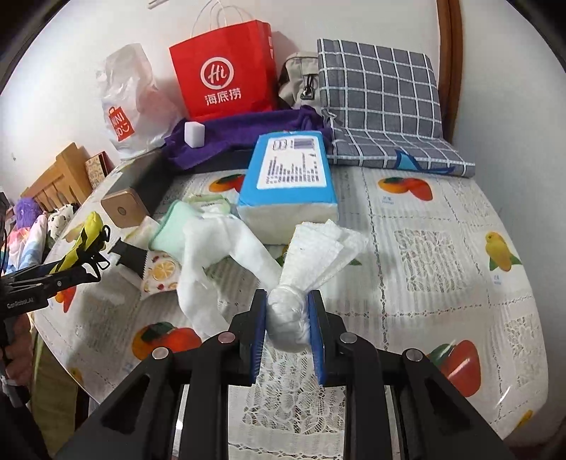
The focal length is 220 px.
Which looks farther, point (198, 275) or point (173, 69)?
point (173, 69)

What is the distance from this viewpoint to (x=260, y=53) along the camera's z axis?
1.125ft

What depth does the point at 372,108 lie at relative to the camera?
0.348 metres

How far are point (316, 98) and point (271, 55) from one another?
17.9 centimetres

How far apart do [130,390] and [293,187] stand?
18.5 centimetres

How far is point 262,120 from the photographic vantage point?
1.469 feet

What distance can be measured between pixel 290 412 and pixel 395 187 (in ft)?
0.932

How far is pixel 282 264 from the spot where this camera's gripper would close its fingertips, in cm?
7.9

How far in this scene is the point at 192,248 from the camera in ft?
0.524

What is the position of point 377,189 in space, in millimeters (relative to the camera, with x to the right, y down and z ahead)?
(119, -68, 267)

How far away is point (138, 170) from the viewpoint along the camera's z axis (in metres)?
0.270

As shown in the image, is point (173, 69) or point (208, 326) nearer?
point (208, 326)

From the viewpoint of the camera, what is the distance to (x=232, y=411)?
0.399 feet

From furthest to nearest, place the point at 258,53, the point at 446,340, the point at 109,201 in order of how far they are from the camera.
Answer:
the point at 258,53 > the point at 109,201 > the point at 446,340

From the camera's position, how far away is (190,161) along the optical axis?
32.6cm

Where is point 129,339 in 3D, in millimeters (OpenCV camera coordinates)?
(-160, 101, 162)

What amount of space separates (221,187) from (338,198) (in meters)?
0.169

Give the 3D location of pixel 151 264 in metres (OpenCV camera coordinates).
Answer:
(-0.147, 0.026, 0.203)

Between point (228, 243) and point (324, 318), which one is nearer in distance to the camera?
point (324, 318)

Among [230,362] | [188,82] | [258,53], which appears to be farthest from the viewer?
[188,82]

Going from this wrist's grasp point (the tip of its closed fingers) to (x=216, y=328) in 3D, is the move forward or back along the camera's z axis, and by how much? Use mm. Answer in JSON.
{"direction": "forward", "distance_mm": 24}

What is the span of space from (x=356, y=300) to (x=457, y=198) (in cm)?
23.4

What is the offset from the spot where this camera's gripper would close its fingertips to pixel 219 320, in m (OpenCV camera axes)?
(-0.054, 0.025, 0.027)

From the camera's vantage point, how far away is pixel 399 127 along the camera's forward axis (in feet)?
1.169

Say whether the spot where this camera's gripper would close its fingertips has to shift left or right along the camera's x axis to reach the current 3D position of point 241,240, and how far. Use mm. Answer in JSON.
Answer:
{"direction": "left", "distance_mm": 39}

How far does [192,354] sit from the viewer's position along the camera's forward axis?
0.068m

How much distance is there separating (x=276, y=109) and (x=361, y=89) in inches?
8.52
